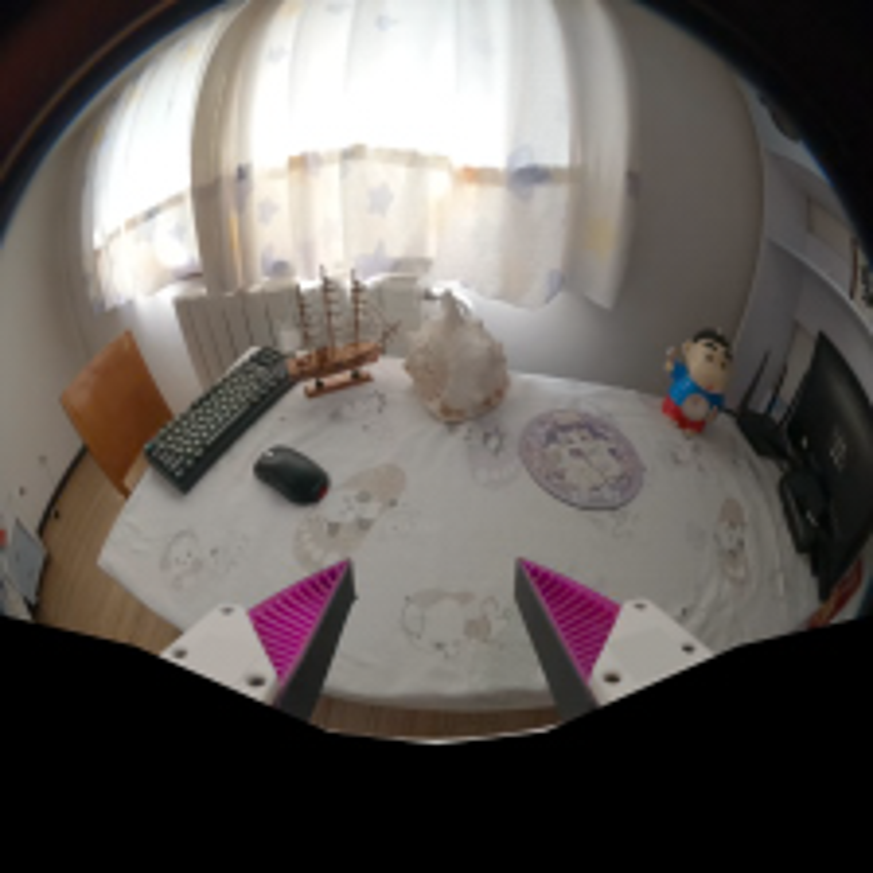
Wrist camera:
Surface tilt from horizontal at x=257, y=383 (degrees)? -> 7
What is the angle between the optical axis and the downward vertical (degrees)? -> 45
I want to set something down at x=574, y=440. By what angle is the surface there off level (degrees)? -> 0
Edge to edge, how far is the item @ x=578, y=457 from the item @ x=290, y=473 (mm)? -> 292
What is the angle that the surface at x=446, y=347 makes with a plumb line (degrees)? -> 33
